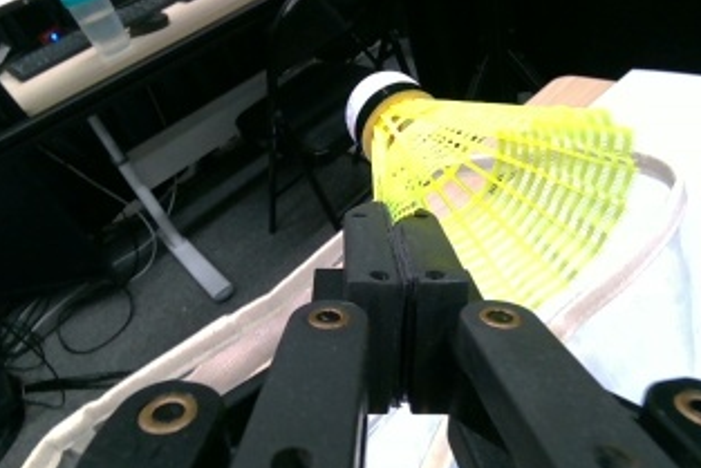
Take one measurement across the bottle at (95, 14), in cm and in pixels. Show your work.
Real size: about 8.1 cm
Edge pixels: (78, 26), (110, 4)
Size in pixels = sqrt((110 - 78)^2 + (26 - 4)^2) = 39 px
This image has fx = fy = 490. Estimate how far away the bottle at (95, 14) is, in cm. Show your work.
Distance from the camera = focal length * real size / size in pixels = 490 * 8.1 / 39 = 101.8 cm
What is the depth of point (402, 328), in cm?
8.7
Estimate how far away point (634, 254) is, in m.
0.185
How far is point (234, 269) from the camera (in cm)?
161.0
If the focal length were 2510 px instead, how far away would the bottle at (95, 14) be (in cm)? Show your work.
Distance from the camera = focal length * real size / size in pixels = 2510 * 8.1 / 39 = 521.3 cm
